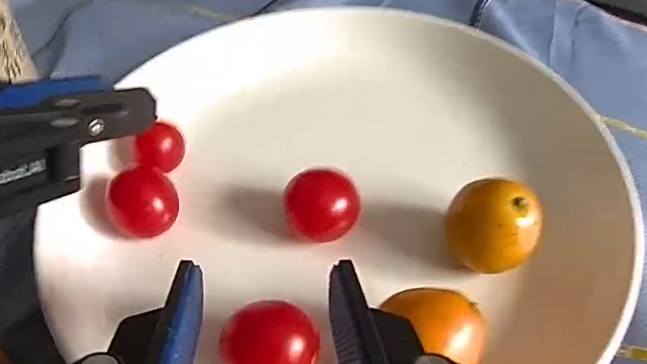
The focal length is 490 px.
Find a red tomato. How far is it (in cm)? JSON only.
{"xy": [269, 344], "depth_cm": 14.0}
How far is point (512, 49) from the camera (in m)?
0.237
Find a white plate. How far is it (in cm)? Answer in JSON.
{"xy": [414, 103], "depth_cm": 25.6}
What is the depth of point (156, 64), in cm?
26.5
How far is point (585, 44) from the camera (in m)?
0.301
